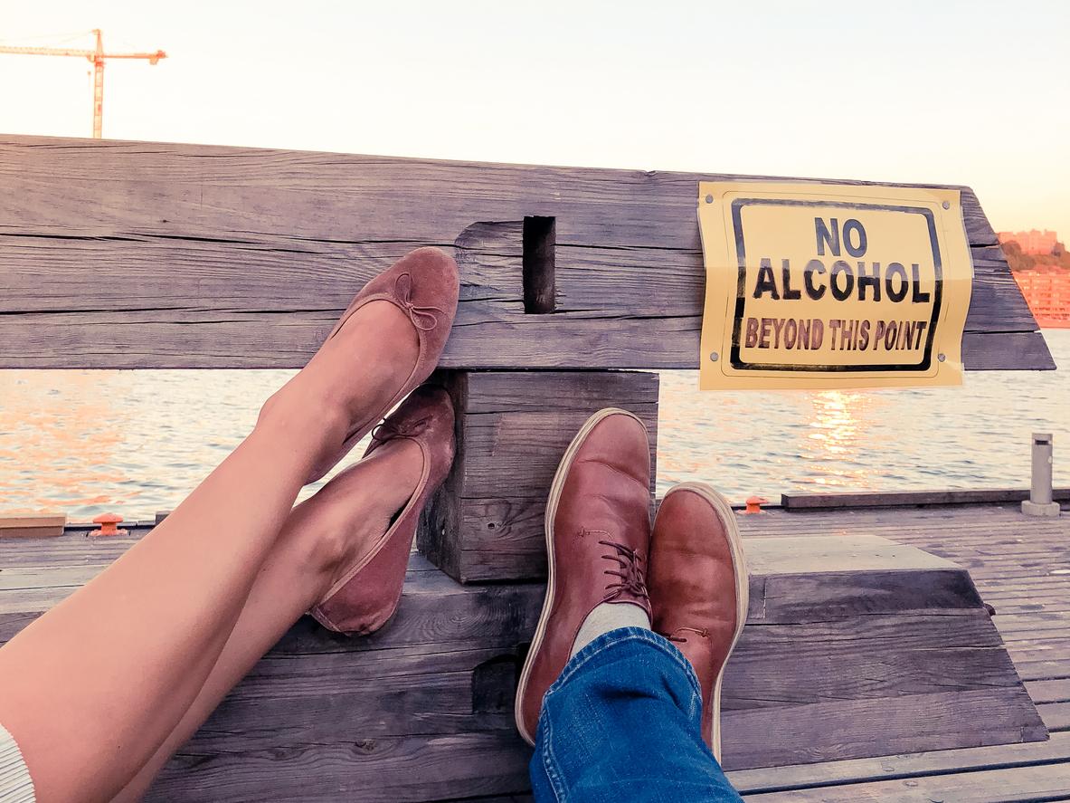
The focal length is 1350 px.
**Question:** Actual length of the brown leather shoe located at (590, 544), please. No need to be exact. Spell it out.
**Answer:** eleven inches

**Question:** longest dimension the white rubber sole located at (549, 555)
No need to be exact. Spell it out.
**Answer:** eleven inches

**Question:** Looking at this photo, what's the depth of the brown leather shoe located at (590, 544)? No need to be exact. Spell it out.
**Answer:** forty-four inches

